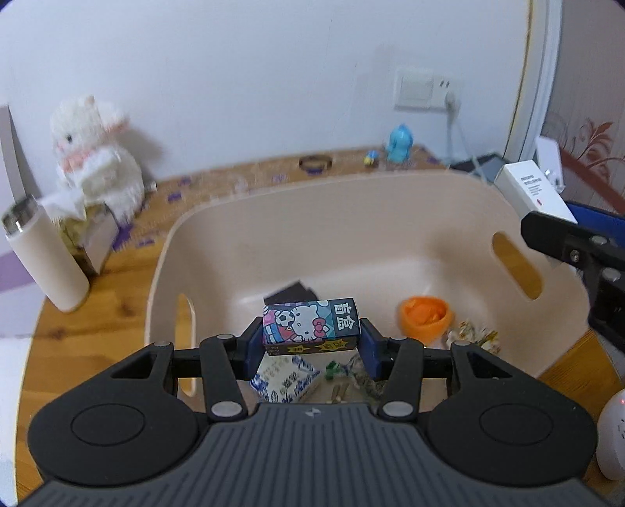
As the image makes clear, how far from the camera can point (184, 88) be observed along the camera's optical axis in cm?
41.3

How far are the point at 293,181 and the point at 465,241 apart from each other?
0.300m

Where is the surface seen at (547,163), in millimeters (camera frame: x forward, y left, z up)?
(450, -494, 194)

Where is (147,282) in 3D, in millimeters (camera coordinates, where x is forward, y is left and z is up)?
(329, 214, -35)

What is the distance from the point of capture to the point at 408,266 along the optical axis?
1.088 feet

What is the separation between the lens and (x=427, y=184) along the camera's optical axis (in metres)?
0.273

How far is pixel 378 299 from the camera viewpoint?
0.305 metres

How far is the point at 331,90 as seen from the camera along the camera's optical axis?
49.3 centimetres

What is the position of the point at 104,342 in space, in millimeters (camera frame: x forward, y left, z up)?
(264, 245, -102)

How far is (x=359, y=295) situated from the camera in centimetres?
30.9

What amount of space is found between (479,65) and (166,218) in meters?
0.743

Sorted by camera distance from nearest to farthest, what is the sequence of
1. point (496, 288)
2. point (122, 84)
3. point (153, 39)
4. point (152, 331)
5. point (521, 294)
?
point (152, 331) < point (521, 294) < point (496, 288) < point (153, 39) < point (122, 84)

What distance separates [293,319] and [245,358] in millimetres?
43

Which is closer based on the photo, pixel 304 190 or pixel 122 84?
pixel 304 190

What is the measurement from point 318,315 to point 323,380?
12.2 cm

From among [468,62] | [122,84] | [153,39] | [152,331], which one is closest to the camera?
[152,331]

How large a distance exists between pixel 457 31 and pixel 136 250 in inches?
29.36

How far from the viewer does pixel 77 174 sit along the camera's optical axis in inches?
12.96

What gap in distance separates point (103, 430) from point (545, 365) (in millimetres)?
274

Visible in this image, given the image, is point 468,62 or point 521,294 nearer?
point 521,294

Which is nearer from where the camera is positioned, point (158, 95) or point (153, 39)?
point (153, 39)

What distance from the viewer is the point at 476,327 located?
0.271 metres

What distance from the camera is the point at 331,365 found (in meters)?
0.247
